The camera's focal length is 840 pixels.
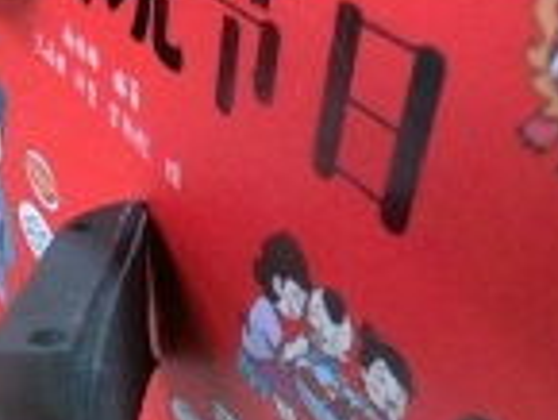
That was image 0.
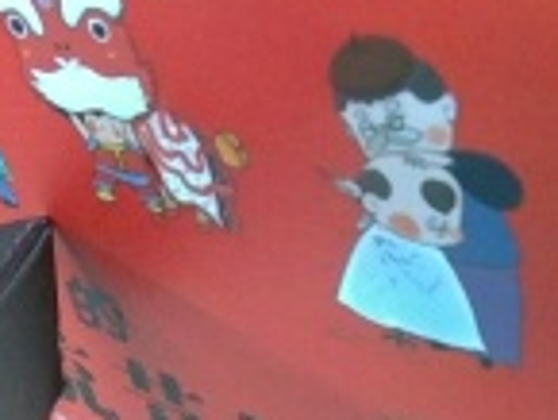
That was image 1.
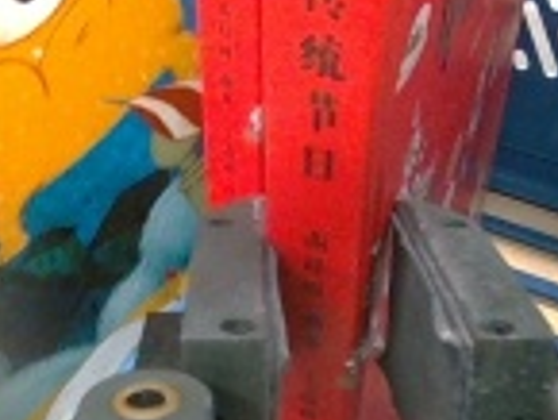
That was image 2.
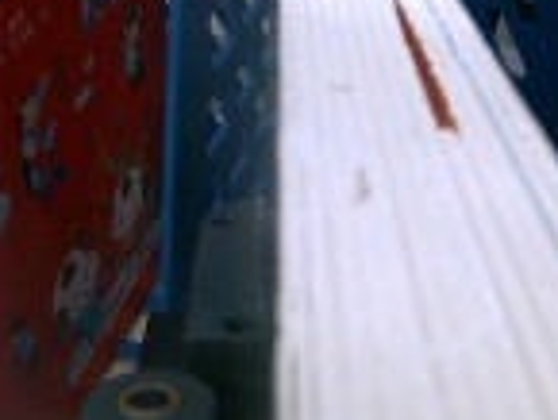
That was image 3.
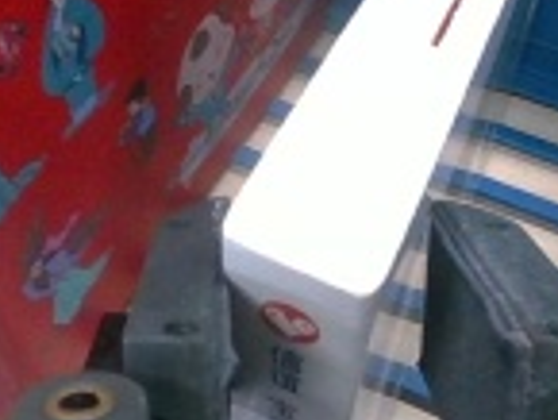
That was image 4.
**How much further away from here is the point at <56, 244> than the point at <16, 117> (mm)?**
29 mm

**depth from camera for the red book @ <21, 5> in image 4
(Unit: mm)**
135 mm

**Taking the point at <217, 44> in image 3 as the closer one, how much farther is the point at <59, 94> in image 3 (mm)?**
52 mm

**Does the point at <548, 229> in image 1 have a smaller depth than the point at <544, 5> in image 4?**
yes

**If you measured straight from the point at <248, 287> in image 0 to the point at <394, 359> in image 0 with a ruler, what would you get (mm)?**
20 mm

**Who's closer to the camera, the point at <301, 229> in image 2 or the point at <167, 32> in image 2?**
the point at <301, 229> in image 2

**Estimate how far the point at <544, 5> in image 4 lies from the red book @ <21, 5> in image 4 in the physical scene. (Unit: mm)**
180 mm

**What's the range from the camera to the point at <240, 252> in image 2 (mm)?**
92 mm

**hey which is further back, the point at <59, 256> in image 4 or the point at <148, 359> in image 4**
the point at <59, 256> in image 4

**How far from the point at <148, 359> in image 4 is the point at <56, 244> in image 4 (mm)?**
108 mm

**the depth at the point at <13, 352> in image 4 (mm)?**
176 mm

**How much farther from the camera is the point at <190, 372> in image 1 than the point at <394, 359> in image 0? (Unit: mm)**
30 mm

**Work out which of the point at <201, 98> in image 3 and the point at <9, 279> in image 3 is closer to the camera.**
the point at <201, 98> in image 3

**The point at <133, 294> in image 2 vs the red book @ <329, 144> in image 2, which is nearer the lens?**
the red book @ <329, 144> in image 2

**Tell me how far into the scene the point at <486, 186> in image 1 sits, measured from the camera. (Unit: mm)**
64 mm

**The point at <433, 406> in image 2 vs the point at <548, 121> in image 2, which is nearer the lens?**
the point at <433, 406> in image 2

